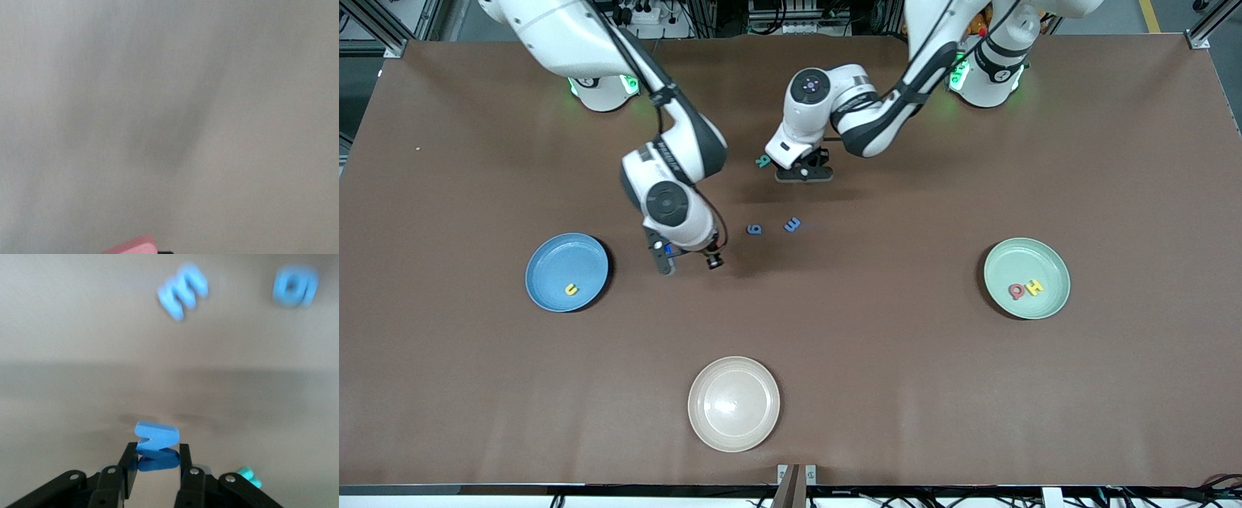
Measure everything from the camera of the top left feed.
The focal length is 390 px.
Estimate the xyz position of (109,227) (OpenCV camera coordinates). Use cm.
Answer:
(-3.6, 6.1, 23.0)

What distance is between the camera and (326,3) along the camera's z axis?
0.774 ft

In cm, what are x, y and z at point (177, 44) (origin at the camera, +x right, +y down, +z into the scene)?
(0.5, -4.7, 22.0)

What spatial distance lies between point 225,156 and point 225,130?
17mm

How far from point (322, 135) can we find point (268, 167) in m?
0.041

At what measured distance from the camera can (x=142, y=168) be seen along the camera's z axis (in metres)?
0.228

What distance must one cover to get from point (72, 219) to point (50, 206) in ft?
0.050

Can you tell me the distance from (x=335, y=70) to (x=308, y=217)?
0.097 metres

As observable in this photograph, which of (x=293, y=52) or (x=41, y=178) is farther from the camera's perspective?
(x=293, y=52)

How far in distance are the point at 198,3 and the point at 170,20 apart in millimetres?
19

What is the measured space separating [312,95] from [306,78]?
12mm

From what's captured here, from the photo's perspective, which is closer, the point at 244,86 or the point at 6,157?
the point at 6,157

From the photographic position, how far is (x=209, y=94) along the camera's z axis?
22.9cm

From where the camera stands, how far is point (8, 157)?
0.210 metres

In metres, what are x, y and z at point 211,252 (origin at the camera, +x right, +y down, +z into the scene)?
(0.027, 0.081, 0.248)

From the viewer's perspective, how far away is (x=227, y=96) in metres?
0.232

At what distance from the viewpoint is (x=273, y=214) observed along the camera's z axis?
25.3 cm

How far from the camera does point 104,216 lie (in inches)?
8.99

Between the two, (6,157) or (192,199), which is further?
(192,199)

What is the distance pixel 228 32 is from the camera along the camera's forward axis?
22.5 centimetres

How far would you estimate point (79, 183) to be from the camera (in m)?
0.221
